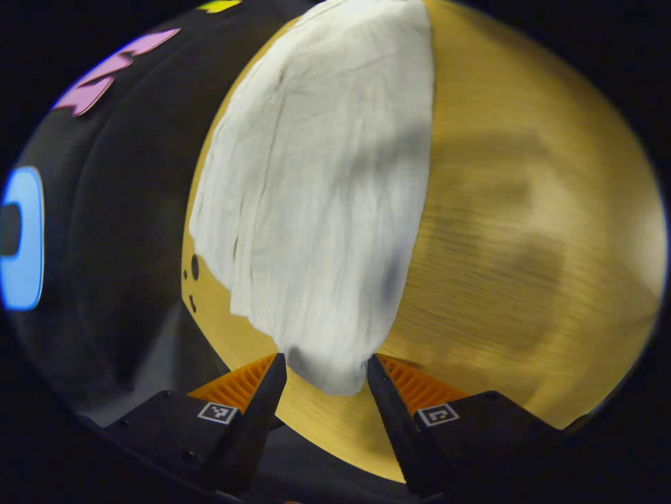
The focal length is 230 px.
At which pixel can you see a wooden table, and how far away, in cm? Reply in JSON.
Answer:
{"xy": [514, 231], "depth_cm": 8.9}

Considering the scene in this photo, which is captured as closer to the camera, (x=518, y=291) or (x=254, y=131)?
(x=518, y=291)

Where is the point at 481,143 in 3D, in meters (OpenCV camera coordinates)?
(0.085, -0.071, 0.095)

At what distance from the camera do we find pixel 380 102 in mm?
130

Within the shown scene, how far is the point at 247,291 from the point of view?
0.241 metres

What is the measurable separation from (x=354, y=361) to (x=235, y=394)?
3.69 inches

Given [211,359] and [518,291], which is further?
[211,359]

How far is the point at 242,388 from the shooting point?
8.4 cm

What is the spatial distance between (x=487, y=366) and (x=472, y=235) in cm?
8.8

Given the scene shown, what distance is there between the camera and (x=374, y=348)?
143 millimetres

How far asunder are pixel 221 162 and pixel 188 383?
0.600m

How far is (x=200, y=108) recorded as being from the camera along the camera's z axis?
34.7 cm

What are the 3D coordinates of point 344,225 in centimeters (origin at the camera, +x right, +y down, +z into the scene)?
(0.6, -2.1, 15.4)

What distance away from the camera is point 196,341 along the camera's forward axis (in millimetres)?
471

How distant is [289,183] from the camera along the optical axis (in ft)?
0.635

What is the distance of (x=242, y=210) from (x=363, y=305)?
7.56 inches

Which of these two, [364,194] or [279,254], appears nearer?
[364,194]

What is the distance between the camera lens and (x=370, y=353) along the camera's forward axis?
0.470 ft
